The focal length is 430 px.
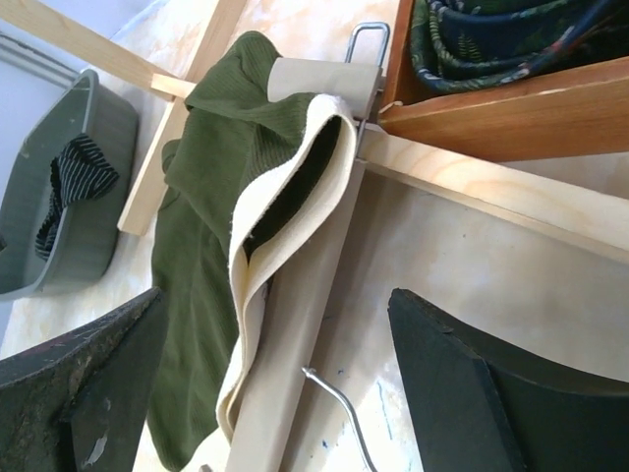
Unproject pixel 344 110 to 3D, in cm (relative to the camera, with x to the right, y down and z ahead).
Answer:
(1.0, -4.4, 15.1)

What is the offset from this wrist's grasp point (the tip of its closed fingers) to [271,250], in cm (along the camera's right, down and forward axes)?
(-0.6, -1.6, 2.3)

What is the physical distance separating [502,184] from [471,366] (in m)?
0.075

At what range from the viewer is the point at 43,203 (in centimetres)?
66.5

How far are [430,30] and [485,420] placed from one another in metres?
0.132

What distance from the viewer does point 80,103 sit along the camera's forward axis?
1.717 feet

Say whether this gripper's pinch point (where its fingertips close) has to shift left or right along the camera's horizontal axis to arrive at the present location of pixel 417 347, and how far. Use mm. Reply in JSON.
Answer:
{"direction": "right", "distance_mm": 41}

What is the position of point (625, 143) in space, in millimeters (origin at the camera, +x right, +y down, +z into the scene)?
(103, -31, 145)

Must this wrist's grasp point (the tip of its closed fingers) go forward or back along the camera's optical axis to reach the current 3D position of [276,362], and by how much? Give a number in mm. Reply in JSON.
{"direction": "forward", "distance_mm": 42}

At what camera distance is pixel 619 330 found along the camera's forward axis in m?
0.142

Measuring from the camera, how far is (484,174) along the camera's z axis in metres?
0.145

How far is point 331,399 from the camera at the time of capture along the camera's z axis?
0.210 meters

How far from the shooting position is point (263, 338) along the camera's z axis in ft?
0.646

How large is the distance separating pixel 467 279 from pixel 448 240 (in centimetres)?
2.0

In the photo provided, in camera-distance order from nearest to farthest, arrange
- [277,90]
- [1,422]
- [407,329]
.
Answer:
[1,422], [407,329], [277,90]

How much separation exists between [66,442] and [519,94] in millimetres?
148

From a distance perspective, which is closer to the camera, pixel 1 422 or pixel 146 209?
pixel 1 422

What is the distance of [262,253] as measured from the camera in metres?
0.168

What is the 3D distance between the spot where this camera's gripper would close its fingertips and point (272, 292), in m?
0.048

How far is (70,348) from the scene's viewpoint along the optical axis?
8.7cm

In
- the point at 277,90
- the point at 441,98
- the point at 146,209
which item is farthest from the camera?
the point at 146,209

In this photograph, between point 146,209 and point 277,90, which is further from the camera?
point 146,209

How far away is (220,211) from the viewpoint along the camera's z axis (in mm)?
259

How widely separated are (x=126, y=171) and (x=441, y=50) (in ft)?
1.258

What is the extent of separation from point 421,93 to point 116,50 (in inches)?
10.62

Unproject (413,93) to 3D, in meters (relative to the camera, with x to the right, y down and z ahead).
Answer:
(0.039, -0.056, 0.171)

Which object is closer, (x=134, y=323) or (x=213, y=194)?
(x=134, y=323)
